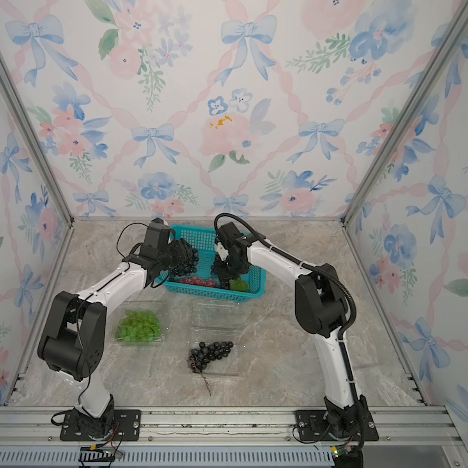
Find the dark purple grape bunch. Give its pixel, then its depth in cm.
(199, 357), 83.0 cm
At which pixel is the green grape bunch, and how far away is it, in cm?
(135, 326), 86.2 cm
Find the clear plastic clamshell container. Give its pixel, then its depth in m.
(135, 323), 0.871 m
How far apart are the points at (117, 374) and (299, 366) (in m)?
0.532
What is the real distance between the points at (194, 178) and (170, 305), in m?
0.485
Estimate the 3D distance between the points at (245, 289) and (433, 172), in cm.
63.5
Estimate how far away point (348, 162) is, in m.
1.059
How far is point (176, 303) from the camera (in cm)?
98.7
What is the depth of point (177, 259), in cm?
83.6
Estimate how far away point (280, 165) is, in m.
1.073
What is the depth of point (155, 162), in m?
1.062
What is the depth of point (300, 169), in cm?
108.6
